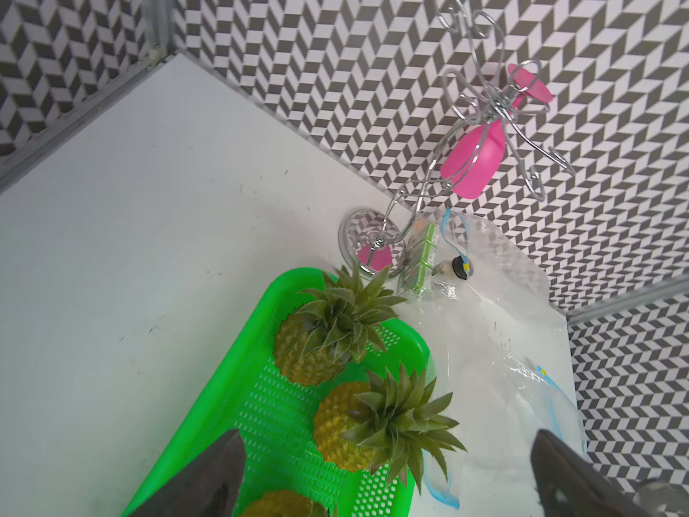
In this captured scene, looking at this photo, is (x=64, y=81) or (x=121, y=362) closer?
(x=121, y=362)

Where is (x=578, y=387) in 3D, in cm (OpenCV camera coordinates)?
(66.5, 34.2, 74.7)

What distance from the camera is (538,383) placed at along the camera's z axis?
2.119ft

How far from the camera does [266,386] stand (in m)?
0.400

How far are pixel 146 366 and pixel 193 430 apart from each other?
132 millimetres

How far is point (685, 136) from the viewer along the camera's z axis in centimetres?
43.5

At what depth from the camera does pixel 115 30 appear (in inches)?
18.73

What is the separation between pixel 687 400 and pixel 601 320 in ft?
0.793

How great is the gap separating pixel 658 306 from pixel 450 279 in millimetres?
624

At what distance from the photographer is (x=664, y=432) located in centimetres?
56.7

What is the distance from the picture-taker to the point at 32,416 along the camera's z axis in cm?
31.0

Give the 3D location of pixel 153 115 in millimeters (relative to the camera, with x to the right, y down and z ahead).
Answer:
(-309, -218, 513)

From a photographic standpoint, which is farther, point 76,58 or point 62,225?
point 76,58

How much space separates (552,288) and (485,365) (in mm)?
385

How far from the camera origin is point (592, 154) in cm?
50.2

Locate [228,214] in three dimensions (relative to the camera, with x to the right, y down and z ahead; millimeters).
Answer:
(-187, -65, 495)

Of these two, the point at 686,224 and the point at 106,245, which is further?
the point at 686,224

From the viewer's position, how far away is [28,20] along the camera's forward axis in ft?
1.211

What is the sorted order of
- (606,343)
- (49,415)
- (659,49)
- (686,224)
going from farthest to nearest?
(606,343)
(686,224)
(659,49)
(49,415)

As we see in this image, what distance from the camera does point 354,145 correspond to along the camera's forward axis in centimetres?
64.1

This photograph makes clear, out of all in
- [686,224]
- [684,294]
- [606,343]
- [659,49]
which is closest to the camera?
[659,49]

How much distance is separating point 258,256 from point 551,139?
556 mm
